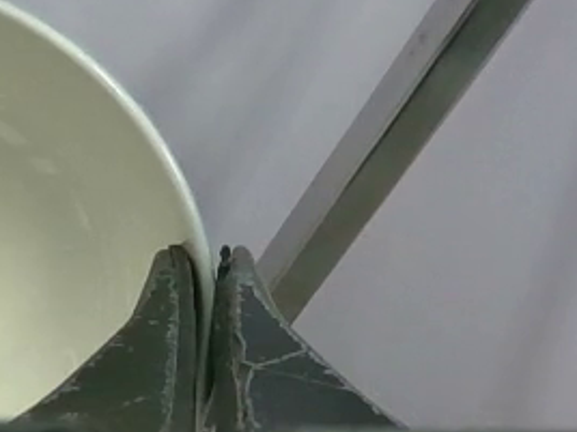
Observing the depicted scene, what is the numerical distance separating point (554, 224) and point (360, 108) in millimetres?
79

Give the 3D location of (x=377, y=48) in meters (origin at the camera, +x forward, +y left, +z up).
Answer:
(0.242, -0.025, 0.048)

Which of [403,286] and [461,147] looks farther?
[403,286]

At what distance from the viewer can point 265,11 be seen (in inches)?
9.21

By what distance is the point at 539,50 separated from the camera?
0.24 m

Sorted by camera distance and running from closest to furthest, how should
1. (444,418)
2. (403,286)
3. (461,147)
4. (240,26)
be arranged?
(240,26) < (461,147) < (403,286) < (444,418)

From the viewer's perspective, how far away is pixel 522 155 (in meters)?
0.27

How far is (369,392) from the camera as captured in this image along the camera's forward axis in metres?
0.32

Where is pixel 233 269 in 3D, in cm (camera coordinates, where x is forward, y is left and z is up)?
(12.8, 0.9, -0.8)

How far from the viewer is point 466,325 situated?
1.000 ft

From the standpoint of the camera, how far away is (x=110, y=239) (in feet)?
0.54

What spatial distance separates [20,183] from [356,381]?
0.614ft

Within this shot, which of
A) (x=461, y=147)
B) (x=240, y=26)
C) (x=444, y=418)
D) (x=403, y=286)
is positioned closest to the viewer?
(x=240, y=26)

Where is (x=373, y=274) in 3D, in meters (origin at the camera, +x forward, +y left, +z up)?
(0.288, -0.028, -0.019)

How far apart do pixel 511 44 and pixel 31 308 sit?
15.3 centimetres

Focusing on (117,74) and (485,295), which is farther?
(485,295)

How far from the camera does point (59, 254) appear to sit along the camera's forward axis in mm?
168

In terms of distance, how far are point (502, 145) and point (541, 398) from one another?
11.9 centimetres

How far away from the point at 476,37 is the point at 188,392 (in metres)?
0.10

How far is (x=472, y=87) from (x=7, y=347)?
151 mm

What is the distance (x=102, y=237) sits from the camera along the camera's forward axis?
16.4 centimetres

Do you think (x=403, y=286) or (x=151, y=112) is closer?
(x=151, y=112)

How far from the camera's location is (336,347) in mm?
307
